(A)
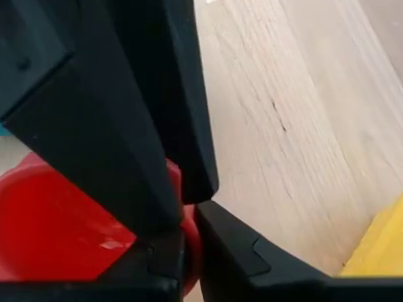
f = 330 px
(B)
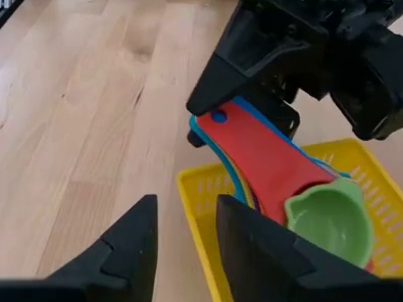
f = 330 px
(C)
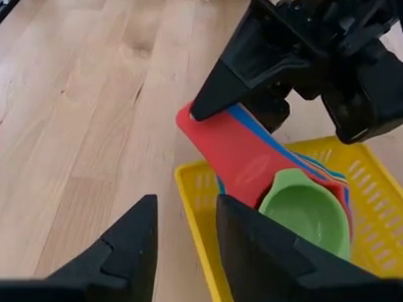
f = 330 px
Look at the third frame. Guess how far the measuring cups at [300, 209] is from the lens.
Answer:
~18.9 cm
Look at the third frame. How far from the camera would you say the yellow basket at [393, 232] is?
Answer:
~25.7 cm
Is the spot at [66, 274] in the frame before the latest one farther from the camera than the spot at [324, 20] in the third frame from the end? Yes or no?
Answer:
no
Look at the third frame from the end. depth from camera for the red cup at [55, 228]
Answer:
~9.8 cm
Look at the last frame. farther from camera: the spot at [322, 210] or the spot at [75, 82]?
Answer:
the spot at [75, 82]
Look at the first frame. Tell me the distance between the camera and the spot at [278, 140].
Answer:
~19.6 cm
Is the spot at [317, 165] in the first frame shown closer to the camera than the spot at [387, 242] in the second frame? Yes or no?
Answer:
yes
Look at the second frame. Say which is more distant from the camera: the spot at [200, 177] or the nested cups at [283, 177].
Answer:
the spot at [200, 177]
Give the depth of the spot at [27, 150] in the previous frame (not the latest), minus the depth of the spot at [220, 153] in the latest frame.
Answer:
10.9 cm
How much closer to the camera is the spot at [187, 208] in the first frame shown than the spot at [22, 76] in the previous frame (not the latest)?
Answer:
28.2 cm
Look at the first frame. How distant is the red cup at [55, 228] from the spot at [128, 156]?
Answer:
~4.7 cm
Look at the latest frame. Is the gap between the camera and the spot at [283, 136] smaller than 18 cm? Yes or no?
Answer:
no
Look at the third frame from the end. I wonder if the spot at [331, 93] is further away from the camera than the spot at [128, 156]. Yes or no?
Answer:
yes
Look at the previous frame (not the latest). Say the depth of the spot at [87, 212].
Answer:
~26.6 cm
